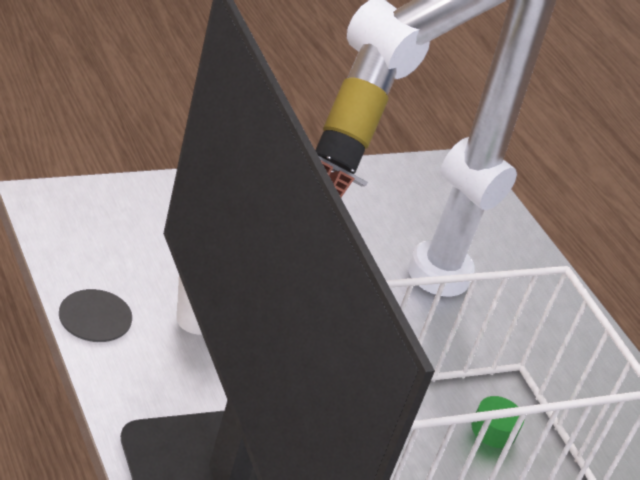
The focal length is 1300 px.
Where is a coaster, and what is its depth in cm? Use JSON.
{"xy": [95, 315], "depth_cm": 166.7}
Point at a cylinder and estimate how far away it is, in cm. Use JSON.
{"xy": [496, 426], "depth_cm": 164.5}
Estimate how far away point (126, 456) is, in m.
1.500
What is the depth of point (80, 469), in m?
2.535
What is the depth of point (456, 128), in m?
3.820
